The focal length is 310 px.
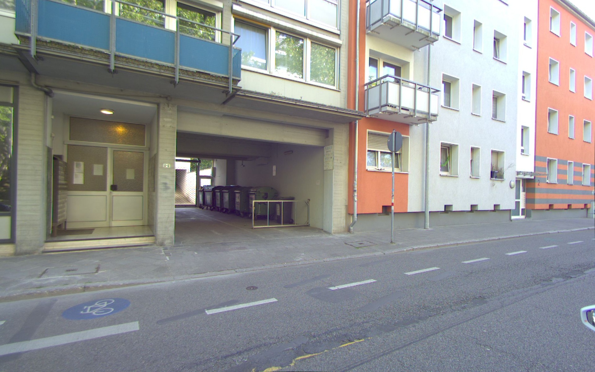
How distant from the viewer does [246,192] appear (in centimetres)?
1451

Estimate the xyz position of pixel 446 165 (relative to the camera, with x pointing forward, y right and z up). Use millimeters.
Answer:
(13501, 6475, 962)

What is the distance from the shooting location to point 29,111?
6168 millimetres

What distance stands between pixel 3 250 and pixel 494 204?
17894mm

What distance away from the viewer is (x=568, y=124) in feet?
63.0

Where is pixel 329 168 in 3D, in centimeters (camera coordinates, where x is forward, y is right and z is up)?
(1005, 100, 64)

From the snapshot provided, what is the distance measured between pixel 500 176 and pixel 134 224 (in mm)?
16020

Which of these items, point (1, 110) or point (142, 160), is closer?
point (1, 110)

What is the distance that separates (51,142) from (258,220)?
689cm

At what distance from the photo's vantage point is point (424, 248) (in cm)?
829

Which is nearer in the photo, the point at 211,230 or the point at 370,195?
the point at 211,230

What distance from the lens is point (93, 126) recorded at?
28.9 feet

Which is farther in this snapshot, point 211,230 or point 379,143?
point 379,143

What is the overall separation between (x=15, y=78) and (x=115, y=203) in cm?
396

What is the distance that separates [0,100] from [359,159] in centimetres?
912

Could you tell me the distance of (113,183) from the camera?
900cm

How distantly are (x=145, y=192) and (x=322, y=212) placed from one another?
5.69m

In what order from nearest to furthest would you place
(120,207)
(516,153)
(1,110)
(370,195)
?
1. (1,110)
2. (120,207)
3. (370,195)
4. (516,153)

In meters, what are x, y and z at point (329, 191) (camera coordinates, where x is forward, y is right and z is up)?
(10.11, 0.98, -0.10)

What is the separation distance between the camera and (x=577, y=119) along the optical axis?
64.8 feet

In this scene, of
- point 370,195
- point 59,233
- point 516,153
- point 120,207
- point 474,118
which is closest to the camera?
point 59,233

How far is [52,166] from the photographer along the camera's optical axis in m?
7.04

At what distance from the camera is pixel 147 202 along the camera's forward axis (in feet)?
31.3
